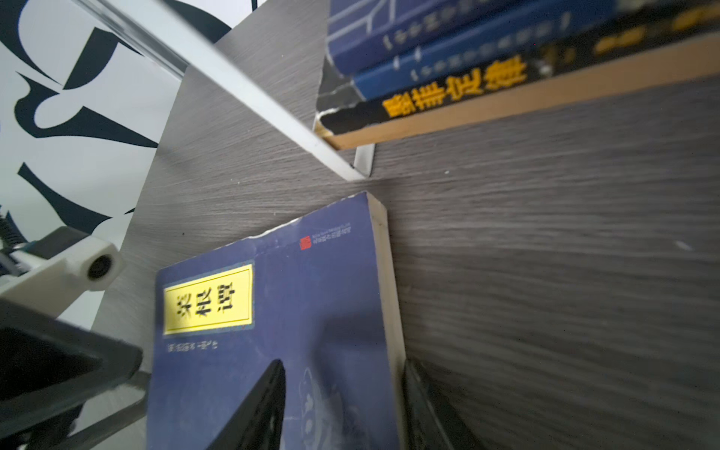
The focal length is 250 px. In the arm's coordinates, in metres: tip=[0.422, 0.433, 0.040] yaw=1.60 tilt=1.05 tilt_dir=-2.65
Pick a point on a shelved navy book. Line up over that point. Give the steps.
Shelved navy book: pixel (291, 294)
Where the gripper would land: (343, 372)
Error right in the picture ≈ -0.028 m
Error up in the picture ≈ 0.030 m
Picture right, in the arm's axes = (cos(yaw), sin(yaw)) = (cos(1.60), sin(1.60)) = (-0.029, 1.000)
Picture up, in the arm's axes = (-sin(yaw), cos(yaw)) = (-1.000, -0.029)
Move = error right × picture right + error up × picture up = -0.028 × (-0.029, 1.000) + 0.030 × (-1.000, -0.029) = (-0.029, -0.029) m
Target = tip + move = (0.422, 0.433) + (-0.029, -0.029) = (0.393, 0.404) m
Length of the move = √((-0.029)² + (-0.029)²) = 0.041 m
Lined up before the move (within 0.02 m)? 0.041 ≥ 0.02, so no
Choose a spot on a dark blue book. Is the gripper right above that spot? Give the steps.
Dark blue book: pixel (528, 25)
Where the gripper would land: (343, 372)
Error right in the picture ≈ 0.076 m
Error up in the picture ≈ 0.063 m
Picture right, in the arm's axes = (cos(yaw), sin(yaw)) = (cos(1.60), sin(1.60)) = (-0.029, 1.000)
Picture up, in the arm's axes = (-sin(yaw), cos(yaw)) = (-1.000, -0.029)
Move = error right × picture right + error up × picture up = 0.076 × (-0.029, 1.000) + 0.063 × (-1.000, -0.029) = (-0.065, 0.074) m
Target = tip + move = (0.422, 0.433) + (-0.065, 0.074) = (0.357, 0.507) m
Length of the move = √((-0.065)² + 0.074²) = 0.098 m
Lined up (within 0.02 m)? 0.098 ≥ 0.02, so no
